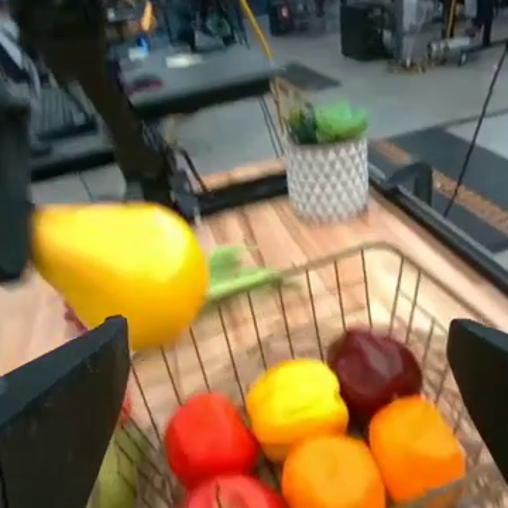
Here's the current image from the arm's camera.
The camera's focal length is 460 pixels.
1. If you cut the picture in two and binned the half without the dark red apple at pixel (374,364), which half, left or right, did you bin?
left
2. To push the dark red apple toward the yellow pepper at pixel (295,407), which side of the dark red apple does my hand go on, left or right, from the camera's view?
right
